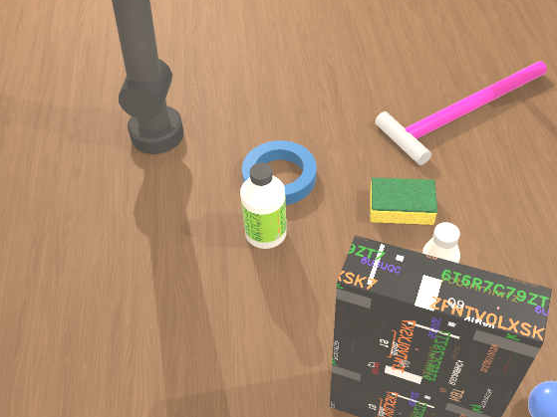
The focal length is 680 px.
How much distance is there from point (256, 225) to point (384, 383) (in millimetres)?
307

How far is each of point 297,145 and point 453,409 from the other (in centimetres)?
50.3

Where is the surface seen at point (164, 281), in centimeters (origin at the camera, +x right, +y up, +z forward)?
(-16.0, -10.3, 95.4)

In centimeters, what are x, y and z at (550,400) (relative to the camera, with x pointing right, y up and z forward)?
(30.8, -21.8, 76.9)

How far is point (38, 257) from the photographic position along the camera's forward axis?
38.89 inches

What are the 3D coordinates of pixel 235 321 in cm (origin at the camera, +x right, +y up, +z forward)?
(-5.8, -15.2, 90.9)

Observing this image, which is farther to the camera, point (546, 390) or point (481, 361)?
point (546, 390)

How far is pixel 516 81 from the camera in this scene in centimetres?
115.9

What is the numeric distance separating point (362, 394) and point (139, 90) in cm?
54.8

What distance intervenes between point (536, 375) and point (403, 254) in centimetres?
34.2

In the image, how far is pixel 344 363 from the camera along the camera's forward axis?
72.7 centimetres

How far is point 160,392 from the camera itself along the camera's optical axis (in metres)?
0.85

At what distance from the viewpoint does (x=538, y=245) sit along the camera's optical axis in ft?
3.18

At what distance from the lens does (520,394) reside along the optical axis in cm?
83.1

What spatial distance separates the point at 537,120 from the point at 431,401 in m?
0.60

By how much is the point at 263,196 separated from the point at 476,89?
1.624 feet

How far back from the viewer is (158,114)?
3.518 ft

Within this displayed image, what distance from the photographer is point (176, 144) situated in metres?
1.11

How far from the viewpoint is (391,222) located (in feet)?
3.29
